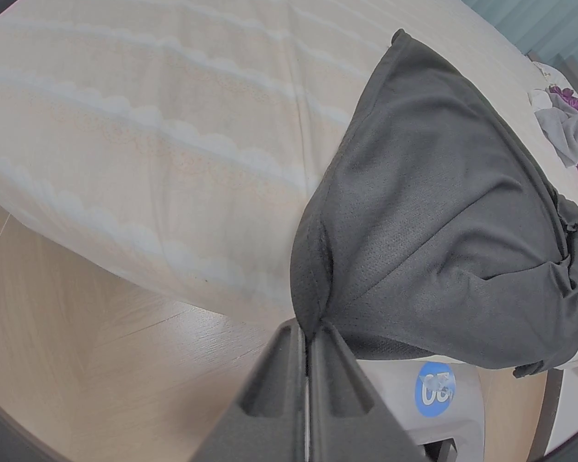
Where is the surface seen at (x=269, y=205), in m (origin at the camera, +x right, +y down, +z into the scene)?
(-0.012, -0.016, 0.152)

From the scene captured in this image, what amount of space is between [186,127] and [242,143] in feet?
0.133

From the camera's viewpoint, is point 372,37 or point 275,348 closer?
point 275,348

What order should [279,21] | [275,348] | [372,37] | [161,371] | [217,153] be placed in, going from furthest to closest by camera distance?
1. [161,371]
2. [372,37]
3. [279,21]
4. [217,153]
5. [275,348]

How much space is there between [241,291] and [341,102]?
177 mm

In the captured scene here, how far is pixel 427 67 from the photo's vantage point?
0.226m

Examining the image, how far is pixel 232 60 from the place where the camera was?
17.3 cm

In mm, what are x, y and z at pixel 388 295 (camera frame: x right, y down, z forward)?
(66, 44, 152)

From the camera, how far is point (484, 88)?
303mm

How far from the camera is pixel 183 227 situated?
13.7 centimetres

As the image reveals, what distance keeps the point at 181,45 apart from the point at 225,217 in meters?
0.163

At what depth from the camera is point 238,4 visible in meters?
0.198

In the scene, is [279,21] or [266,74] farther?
[279,21]

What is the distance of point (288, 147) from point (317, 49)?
139mm

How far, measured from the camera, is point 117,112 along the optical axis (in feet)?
0.447

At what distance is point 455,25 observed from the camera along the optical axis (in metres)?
0.398

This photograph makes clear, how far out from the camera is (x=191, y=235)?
0.138 metres

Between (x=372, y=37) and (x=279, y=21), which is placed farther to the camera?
(x=372, y=37)

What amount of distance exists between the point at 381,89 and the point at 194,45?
181mm

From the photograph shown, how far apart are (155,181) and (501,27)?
6.561ft

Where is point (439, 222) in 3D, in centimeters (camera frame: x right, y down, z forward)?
(11.8, -0.5, 16.9)

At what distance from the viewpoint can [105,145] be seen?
13.1 centimetres

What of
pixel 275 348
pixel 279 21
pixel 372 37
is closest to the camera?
pixel 275 348
